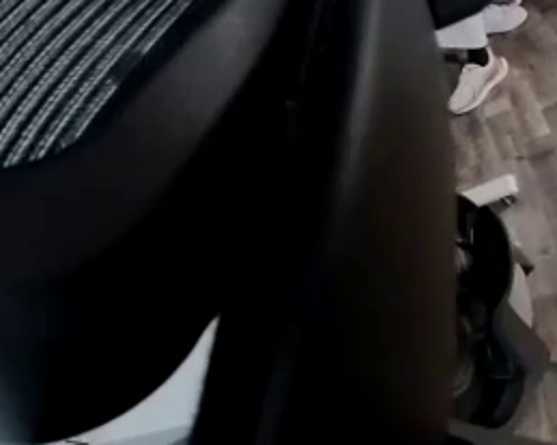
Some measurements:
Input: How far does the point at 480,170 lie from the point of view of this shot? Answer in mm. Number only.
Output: 1052
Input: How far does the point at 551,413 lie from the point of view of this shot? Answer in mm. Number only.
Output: 555
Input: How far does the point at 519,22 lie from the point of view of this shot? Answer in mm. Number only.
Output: 1108
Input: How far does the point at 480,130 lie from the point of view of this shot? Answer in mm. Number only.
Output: 1112
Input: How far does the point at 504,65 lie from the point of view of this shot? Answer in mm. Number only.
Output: 1073
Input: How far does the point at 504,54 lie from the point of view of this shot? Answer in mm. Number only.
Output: 1137
